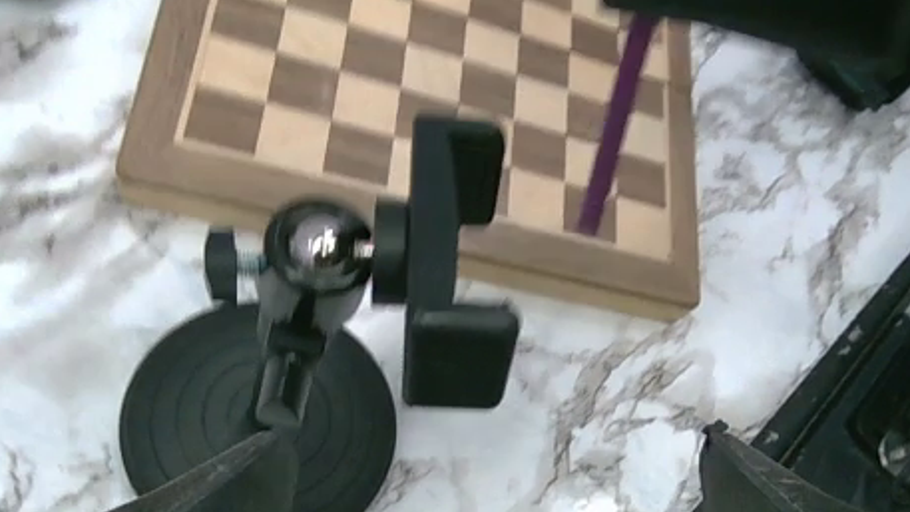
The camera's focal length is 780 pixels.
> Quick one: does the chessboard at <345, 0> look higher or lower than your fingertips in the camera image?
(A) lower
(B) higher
(B) higher
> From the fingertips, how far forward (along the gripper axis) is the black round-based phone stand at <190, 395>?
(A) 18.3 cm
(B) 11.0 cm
(B) 11.0 cm
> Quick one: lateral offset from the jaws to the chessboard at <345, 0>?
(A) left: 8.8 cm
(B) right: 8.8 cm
(A) left: 8.8 cm
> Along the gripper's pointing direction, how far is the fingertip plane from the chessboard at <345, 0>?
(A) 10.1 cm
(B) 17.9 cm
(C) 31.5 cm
(C) 31.5 cm
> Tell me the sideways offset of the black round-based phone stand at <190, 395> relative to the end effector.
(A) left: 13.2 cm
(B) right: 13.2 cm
(A) left: 13.2 cm
